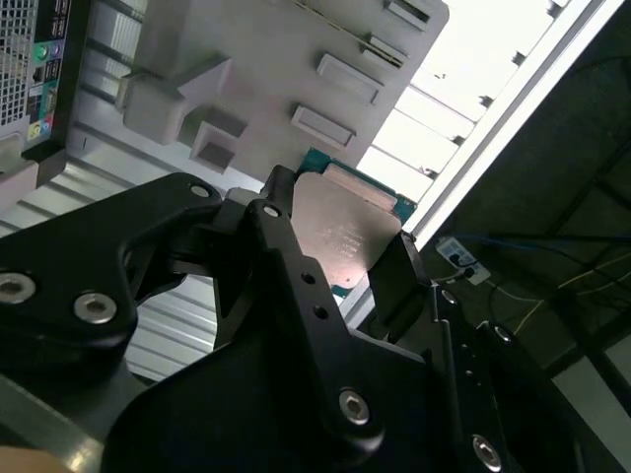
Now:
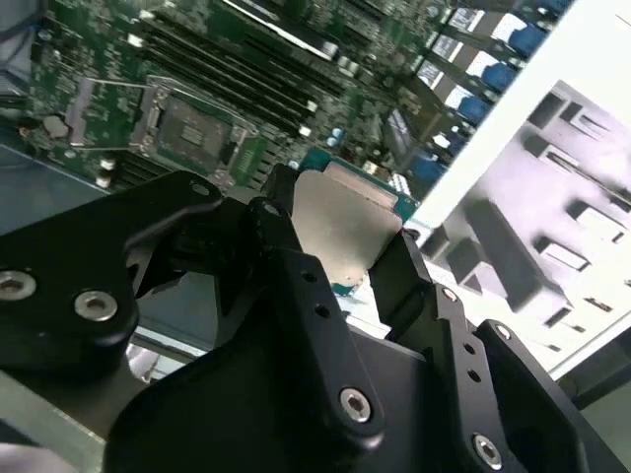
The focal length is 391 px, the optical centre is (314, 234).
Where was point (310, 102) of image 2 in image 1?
out of view
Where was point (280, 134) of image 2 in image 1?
out of view
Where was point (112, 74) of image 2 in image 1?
out of view
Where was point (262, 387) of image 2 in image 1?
on the gripper
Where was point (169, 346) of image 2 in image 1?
out of view
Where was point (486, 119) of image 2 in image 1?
out of view
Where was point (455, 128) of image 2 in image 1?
out of view
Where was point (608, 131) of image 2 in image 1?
out of view
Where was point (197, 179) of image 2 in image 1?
on the gripper
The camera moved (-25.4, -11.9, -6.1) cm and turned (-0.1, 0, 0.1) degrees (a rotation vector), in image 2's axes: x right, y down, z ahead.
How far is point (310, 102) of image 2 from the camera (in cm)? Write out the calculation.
Same point in image 1: out of view, so can't triangulate
Estimated depth ~ 31.6 cm
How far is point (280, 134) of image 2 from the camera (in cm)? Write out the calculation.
Same point in image 1: out of view, so can't triangulate
Estimated depth ~ 35.1 cm
